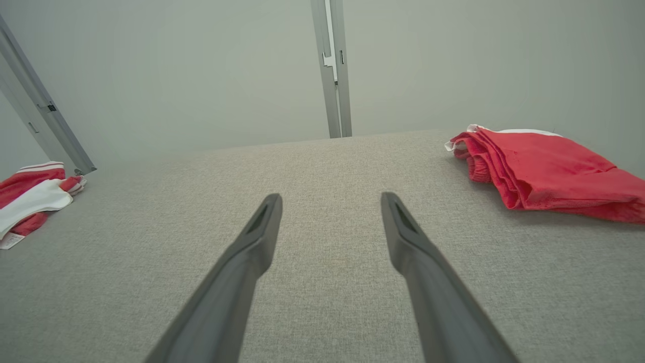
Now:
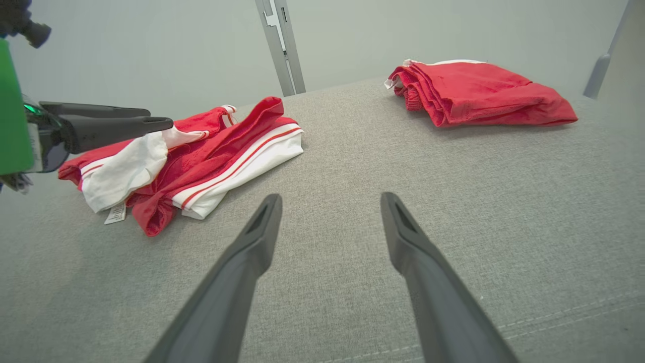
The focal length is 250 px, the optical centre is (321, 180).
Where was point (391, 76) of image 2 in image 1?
[454, 140]
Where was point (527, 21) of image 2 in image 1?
[595, 83]
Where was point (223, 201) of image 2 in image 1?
hidden
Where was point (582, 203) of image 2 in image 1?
out of view
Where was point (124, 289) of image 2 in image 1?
[154, 341]
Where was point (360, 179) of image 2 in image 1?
hidden
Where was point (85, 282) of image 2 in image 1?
[117, 322]
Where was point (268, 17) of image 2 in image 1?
[326, 58]
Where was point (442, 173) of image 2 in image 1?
[514, 268]
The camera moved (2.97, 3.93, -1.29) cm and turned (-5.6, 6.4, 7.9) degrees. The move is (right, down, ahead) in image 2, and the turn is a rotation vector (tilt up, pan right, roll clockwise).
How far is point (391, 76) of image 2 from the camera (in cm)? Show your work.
Same point in image 1: (454, 140)
Lens distortion: small
Without the rotation = (454, 140) rotated by (5.6, -6.4, -7.9) degrees = (415, 101)
Parallax in y = 101 - 76 = 25 px
Pixels from centre = 101 - 180 = -79 px
Depth = (focal length * move down - pixels from centre * move ahead) / parallax = (250 * 3.93 - (-79) * (-1.29)) / 25 = (982.5 - 101.91) / 25 = 880.59 / 25 = 35.2 cm
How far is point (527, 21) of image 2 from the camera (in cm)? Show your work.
Same point in image 1: (595, 83)
Lens distortion: too large to triangulate
Estimated depth ≈ 72.4 cm
